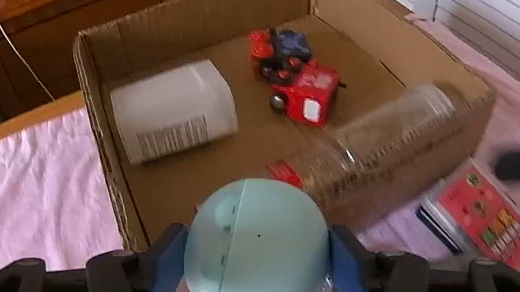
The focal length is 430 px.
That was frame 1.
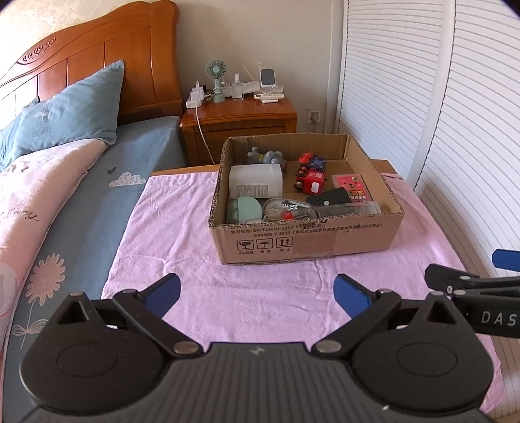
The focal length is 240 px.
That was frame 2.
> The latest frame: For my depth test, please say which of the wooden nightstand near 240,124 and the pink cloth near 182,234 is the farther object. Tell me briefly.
Farther: the wooden nightstand
